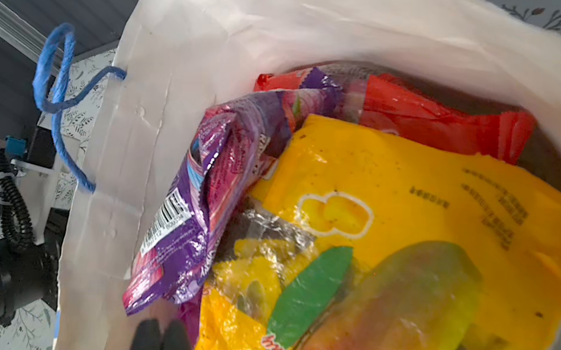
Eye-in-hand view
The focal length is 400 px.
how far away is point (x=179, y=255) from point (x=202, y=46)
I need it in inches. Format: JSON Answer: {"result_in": 5.9}
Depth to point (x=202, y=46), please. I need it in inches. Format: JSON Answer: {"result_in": 11.6}
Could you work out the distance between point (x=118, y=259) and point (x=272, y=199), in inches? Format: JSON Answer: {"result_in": 4.5}
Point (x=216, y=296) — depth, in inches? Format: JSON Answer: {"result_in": 9.3}
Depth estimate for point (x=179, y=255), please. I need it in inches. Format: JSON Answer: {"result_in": 9.1}
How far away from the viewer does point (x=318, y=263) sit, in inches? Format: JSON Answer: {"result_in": 8.9}
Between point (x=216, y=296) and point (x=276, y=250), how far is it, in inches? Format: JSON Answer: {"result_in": 1.7}
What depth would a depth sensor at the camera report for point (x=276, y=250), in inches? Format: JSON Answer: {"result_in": 9.2}
